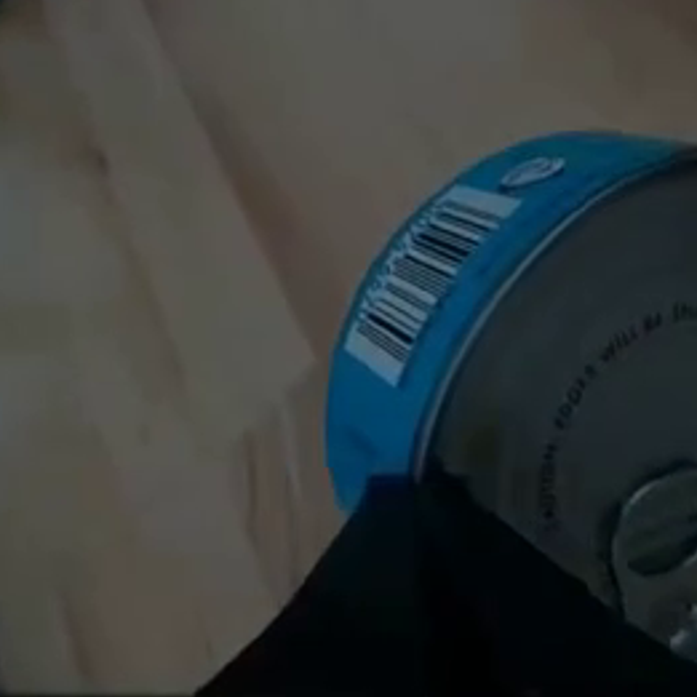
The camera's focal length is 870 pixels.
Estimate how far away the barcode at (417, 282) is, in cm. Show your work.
Physical span ≈ 2.8 cm
Opposite edges: (363, 362), (480, 189)
Span in the image = sqrt((480 - 363)^2 + (362 - 189)^2) = 209 px
Depth = focal length * physical span / span in the image = 870 * 2.8 / 209 = 11.7 cm
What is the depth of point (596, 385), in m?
0.118
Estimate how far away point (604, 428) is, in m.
0.121
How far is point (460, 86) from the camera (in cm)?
22.1
